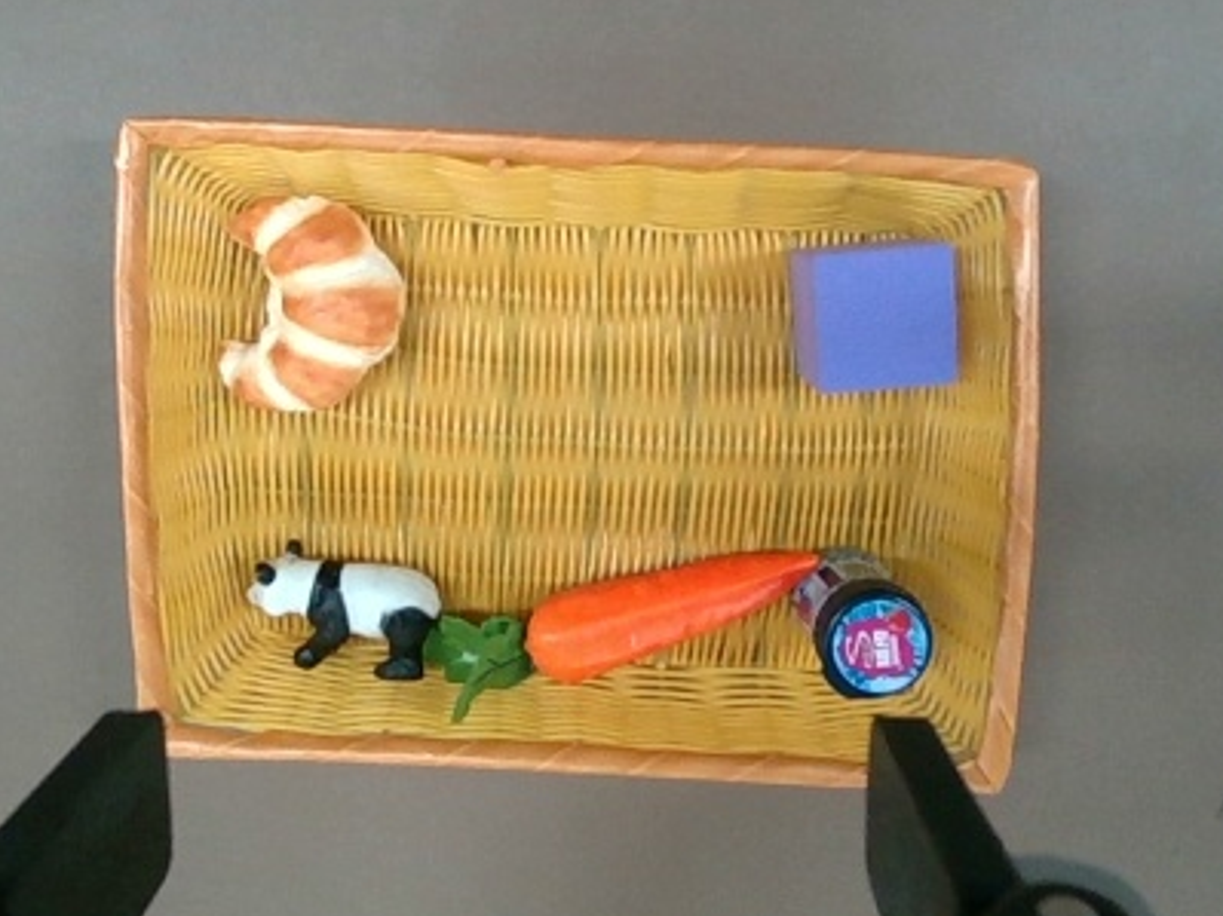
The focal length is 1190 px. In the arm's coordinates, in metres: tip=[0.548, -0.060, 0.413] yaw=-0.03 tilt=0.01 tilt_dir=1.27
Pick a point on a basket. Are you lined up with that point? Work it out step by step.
Basket: pixel (593, 408)
Where the gripper would land: (569, 403)
Error right in the picture ~ 0.011 m
Error up in the picture ~ -0.003 m
Picture right, in the arm's axes = (cos(yaw), sin(yaw)) = (cos(-0.03), sin(-0.03)) = (1.000, -0.030)
Picture up, in the arm's axes = (-sin(yaw), cos(yaw)) = (0.030, 1.000)
Move = error right * picture right + error up * picture up = 0.011 * (1.000, -0.030) + (-0.003) * (0.030, 1.000) = (0.011, -0.003) m
Goal = tip + move = (0.548, -0.060) + (0.011, -0.003) = (0.559, -0.063) m
Distance to move = sqrt(0.011**2 + (-0.003)**2) = 0.011 m
Lined up (within 0.02 m)? 0.011 < 0.02, so yes
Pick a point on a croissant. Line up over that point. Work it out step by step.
Croissant: pixel (332, 317)
Where the gripper would land: (569, 403)
Error right in the picture ~ -0.101 m
Error up in the picture ~ 0.047 m
Picture right, in the arm's axes = (cos(yaw), sin(yaw)) = (cos(-0.03), sin(-0.03)) = (1.000, -0.030)
Picture up, in the arm's axes = (-sin(yaw), cos(yaw)) = (0.030, 1.000)
Move = error right * picture right + error up * picture up = -0.101 * (1.000, -0.030) + 0.047 * (0.030, 1.000) = (-0.100, 0.050) m
Goal = tip + move = (0.548, -0.060) + (-0.100, 0.050) = (0.448, -0.010) m
Distance to move = sqrt((-0.100)**2 + 0.050**2) = 0.112 m
Already lined up (within 0.02 m)? 0.112 >= 0.02, so no
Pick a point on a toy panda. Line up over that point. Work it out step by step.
Toy panda: pixel (387, 601)
Where the gripper would land: (569, 403)
Error right in the picture ~ -0.086 m
Error up in the picture ~ -0.088 m
Picture right, in the arm's axes = (cos(yaw), sin(yaw)) = (cos(-0.03), sin(-0.03)) = (1.000, -0.030)
Picture up, in the arm's axes = (-sin(yaw), cos(yaw)) = (0.030, 1.000)
Move = error right * picture right + error up * picture up = -0.086 * (1.000, -0.030) + (-0.088) * (0.030, 1.000) = (-0.089, -0.085) m
Goal = tip + move = (0.548, -0.060) + (-0.089, -0.085) = (0.459, -0.145) m
Distance to move = sqrt((-0.089)**2 + (-0.085)**2) = 0.123 m
Already lined up (within 0.02 m)? 0.123 >= 0.02, so no
